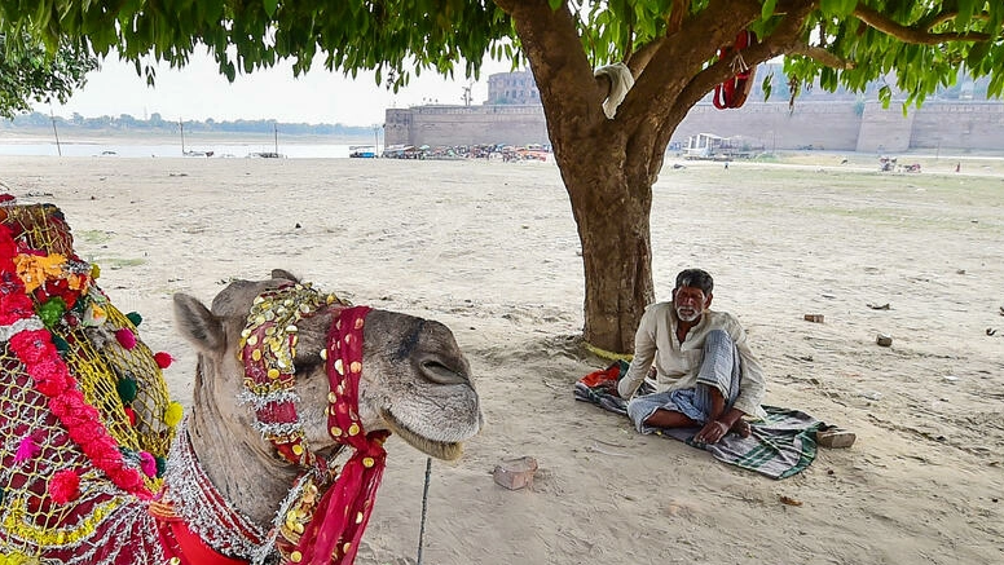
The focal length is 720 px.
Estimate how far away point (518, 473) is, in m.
4.00
